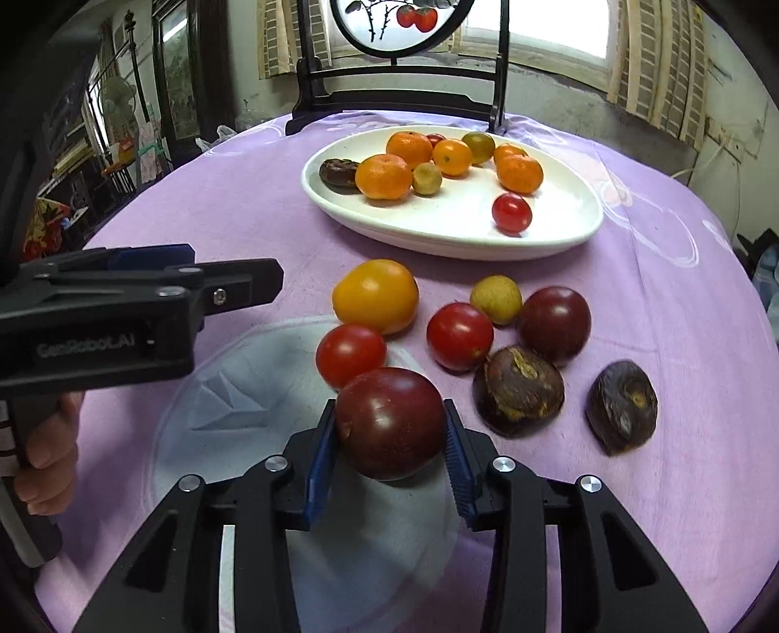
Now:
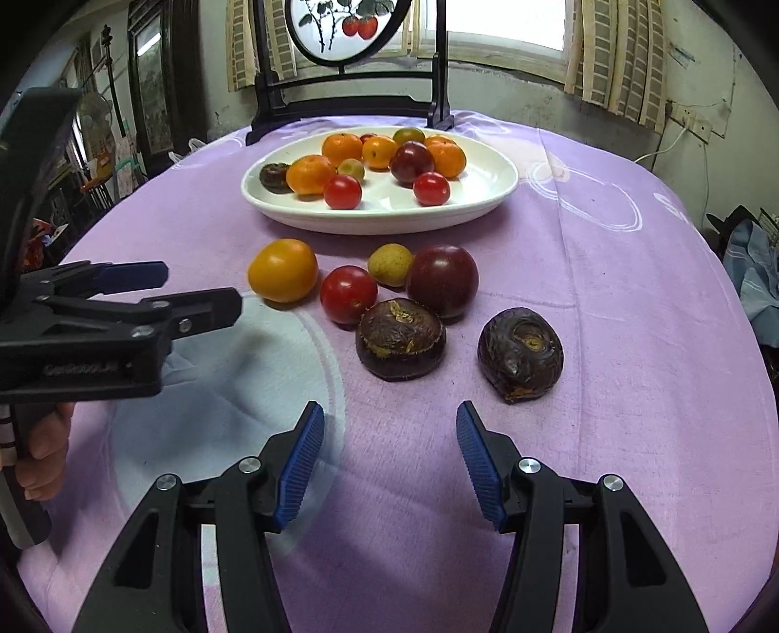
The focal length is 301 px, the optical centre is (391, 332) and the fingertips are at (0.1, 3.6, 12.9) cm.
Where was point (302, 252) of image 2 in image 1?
[402, 279]
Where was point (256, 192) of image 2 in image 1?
[319, 190]
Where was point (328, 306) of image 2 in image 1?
[438, 348]
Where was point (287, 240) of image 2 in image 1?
[381, 261]
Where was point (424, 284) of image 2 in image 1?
[542, 330]
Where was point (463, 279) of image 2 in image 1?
[580, 329]
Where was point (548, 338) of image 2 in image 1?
[650, 394]
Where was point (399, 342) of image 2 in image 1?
[535, 405]
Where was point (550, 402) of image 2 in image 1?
[640, 453]
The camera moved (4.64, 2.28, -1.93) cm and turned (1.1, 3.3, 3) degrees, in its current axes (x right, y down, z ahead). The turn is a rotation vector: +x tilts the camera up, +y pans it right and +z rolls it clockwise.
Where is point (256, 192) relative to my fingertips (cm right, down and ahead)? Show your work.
Match in image 1: (319, 190)
Lens distortion: too large to triangulate
Estimated depth ≈ 23.2 cm
Right of the camera ≈ -12.2 cm
Down from the camera ≈ -12.7 cm
Offset = (right, down, depth) - fingertips = (-12.2, -12.7, 23.2) - (0.1, 3.6, 12.9) = (-12.3, -16.3, 10.3) cm
Between the fingers? no
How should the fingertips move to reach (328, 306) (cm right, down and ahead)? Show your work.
Match in image 1: (438, 348)
Lens distortion: small
Corrected for the turn = (438, 348) rotated by (-1.1, -3.3, -3) degrees = (421, 352)
Parallax in x = 421 - 328 = 93 px
Pixels from centre = 421 - 391 = 30 px
Depth = (focal length × move right - pixels from centre × move ahead) / parallax = (301 × 4.64 - 30 × (-1.93)) / 93 = (1396.64 - (-57.9)) / 93 = 1454.54 / 93 = 15.6 cm
Right of the camera = (x - centre x) × depth / focal length = (328 - 391) × 15.6 / 301 = -3.3 cm
Down from the camera = (y - centre y) × depth / focal length = (306 - 332) × 15.6 / 301 = -1.3 cm
Offset = (right, down, depth) - fingertips = (-3.3, -1.3, 15.6) - (0.1, 3.6, 12.9) = (-3.4, -4.9, 2.7) cm
Between the fingers? no
